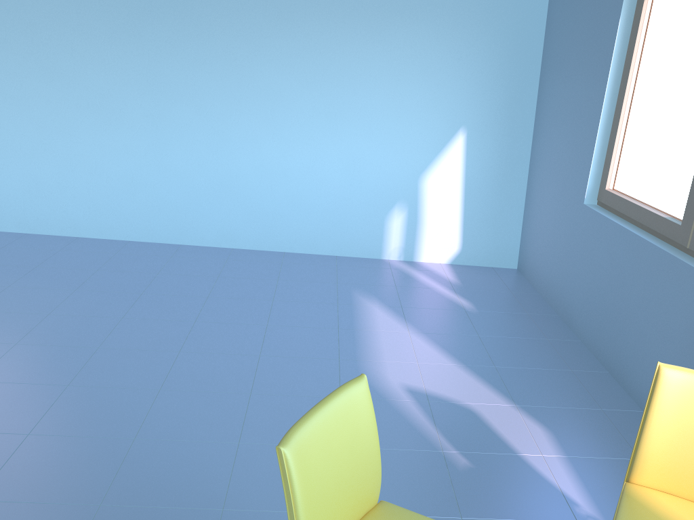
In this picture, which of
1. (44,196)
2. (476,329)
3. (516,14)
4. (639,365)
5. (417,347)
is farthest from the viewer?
(44,196)

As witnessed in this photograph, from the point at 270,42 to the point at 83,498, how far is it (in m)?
3.17

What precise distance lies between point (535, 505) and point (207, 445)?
3.90ft

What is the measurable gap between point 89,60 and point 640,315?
3759 mm

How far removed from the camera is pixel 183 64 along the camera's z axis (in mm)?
4143

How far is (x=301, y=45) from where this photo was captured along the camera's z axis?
414 cm

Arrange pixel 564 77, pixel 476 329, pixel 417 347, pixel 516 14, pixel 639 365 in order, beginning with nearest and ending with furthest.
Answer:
pixel 639 365 < pixel 417 347 < pixel 476 329 < pixel 564 77 < pixel 516 14

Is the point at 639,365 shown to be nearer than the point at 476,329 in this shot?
Yes

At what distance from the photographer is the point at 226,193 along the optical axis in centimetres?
438

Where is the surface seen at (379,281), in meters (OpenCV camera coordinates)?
(0.22, 0.14, 4.04)

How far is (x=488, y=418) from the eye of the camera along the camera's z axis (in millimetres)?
2544

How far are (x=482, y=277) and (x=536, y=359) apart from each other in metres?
1.23

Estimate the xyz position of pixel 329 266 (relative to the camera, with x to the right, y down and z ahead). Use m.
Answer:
(-0.13, 0.05, 4.26)

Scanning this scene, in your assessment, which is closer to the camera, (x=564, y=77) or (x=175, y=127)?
(x=564, y=77)

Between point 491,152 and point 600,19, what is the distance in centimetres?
119

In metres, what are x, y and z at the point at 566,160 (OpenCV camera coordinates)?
(1.35, -0.61, 3.69)

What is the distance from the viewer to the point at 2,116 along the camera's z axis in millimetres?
4251

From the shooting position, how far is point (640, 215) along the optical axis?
289cm

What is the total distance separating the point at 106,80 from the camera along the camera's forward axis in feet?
13.6

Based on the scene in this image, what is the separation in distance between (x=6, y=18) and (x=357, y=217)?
274 centimetres

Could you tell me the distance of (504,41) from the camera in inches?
165

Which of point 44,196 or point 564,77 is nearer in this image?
point 564,77

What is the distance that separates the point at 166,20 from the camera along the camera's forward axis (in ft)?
13.4
